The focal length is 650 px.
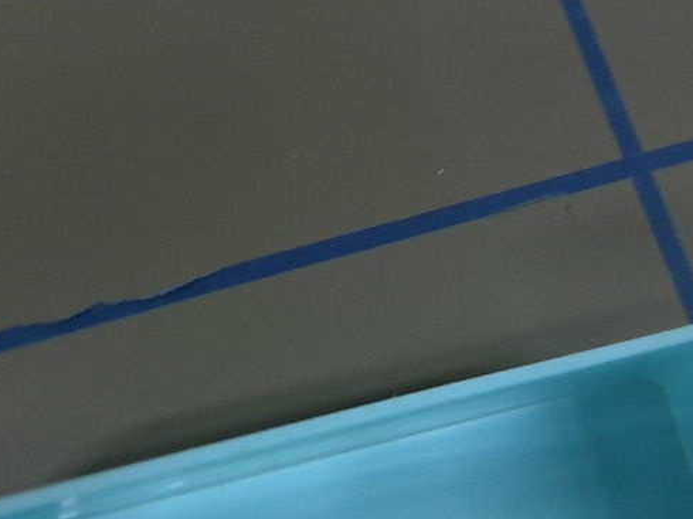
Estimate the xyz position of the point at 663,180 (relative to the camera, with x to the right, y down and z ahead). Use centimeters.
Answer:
(15.1, -3.7, 31.1)

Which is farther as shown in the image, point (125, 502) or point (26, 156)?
point (26, 156)

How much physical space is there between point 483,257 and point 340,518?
0.131 meters

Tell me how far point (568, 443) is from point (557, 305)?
6.0 cm

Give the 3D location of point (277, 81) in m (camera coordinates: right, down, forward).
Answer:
(-0.035, -0.090, 0.331)

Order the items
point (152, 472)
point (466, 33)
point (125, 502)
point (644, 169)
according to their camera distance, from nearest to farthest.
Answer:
point (152, 472), point (125, 502), point (644, 169), point (466, 33)

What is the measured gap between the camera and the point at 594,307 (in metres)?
0.296

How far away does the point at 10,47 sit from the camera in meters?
0.341

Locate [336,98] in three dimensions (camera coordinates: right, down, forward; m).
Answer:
(-0.005, -0.080, 0.328)

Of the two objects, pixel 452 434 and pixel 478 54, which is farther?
pixel 478 54

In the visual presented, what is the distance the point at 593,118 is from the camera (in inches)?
12.61

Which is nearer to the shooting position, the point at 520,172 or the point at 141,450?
the point at 141,450

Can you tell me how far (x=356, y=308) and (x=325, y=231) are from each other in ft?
0.130

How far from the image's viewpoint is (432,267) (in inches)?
11.93

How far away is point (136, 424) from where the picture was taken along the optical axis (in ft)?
0.945

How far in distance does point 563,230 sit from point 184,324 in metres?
0.181

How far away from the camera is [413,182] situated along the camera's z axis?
315 millimetres

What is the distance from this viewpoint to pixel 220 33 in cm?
33.9

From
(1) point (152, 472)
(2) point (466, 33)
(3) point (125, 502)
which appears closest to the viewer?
(1) point (152, 472)

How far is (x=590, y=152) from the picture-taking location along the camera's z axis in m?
0.316

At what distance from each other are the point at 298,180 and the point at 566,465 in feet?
0.576

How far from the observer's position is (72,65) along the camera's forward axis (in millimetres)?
337

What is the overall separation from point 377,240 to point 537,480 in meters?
0.126
